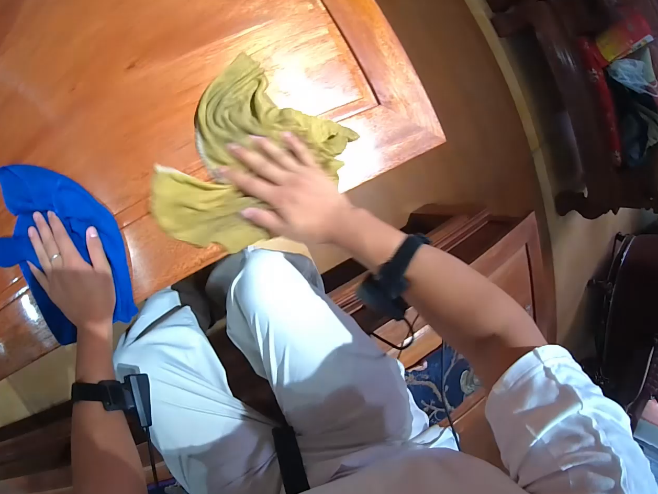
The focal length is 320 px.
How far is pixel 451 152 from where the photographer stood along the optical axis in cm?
116.5

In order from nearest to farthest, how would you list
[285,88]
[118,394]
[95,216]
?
[118,394], [95,216], [285,88]

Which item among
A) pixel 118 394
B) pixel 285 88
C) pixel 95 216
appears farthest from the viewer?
pixel 285 88

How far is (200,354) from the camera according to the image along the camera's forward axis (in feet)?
1.642

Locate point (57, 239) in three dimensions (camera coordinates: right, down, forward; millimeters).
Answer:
(-330, -9, 291)

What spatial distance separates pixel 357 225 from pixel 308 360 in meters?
0.192

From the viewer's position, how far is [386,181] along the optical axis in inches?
42.53

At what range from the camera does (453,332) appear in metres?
0.312

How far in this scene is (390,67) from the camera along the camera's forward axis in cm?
44.3

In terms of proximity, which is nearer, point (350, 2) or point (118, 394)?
point (118, 394)

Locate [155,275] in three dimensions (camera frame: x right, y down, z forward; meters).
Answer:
(-0.217, 0.038, 0.364)

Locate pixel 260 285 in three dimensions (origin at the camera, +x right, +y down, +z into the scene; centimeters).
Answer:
(-9.2, 5.3, 43.2)

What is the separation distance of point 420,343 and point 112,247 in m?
0.552

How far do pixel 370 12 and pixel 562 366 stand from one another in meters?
0.535

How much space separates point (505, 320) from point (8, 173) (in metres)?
0.630

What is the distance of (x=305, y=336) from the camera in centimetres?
41.9

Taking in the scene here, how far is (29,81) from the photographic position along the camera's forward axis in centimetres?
25.6

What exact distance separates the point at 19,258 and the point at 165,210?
0.232 m

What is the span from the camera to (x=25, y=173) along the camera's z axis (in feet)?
0.892

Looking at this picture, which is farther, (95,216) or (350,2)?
(350,2)

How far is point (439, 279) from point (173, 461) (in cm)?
44.0

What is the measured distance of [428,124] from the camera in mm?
473

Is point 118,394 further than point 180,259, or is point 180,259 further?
point 180,259
